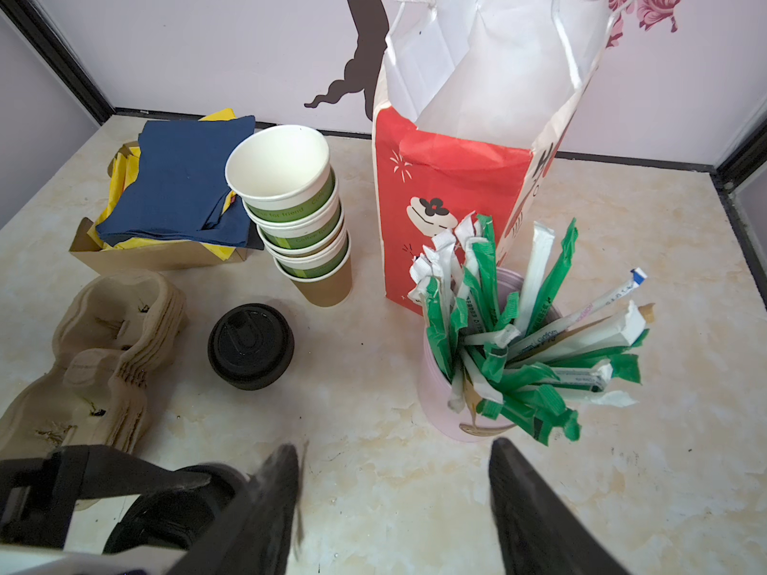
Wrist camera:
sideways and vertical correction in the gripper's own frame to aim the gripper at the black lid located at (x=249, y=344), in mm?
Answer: Left 153 mm and down 139 mm
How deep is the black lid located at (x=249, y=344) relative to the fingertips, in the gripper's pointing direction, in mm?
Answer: 224 mm
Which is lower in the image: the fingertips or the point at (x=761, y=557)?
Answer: The point at (x=761, y=557)
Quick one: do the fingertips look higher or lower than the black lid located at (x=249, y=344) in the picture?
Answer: Lower
